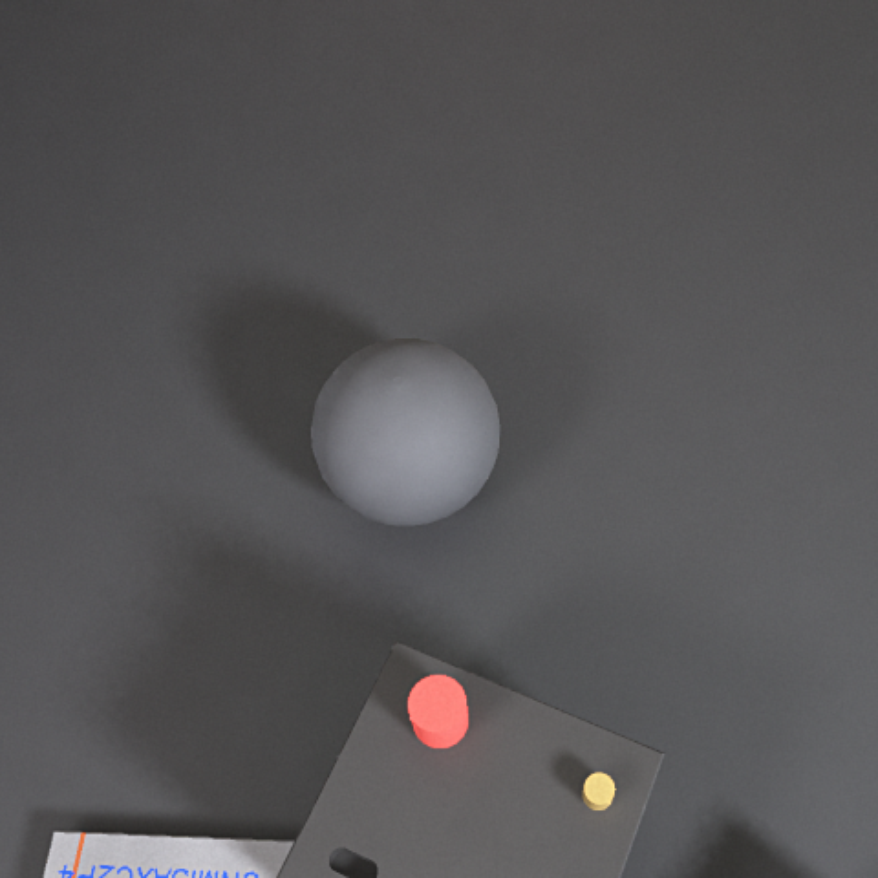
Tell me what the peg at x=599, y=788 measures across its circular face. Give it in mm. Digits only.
7
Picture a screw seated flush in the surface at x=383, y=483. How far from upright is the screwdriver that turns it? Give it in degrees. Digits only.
63
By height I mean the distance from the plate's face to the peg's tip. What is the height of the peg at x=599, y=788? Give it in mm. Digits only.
6
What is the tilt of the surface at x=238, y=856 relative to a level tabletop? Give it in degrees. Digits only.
0
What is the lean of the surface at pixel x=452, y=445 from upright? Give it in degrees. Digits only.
40
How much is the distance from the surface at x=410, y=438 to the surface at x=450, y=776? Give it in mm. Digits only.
95
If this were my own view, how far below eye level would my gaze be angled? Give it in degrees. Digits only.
60
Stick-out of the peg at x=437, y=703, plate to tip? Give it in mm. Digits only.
14
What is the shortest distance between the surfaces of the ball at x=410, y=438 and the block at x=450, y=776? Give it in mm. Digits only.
48
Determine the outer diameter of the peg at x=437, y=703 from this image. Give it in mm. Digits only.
13
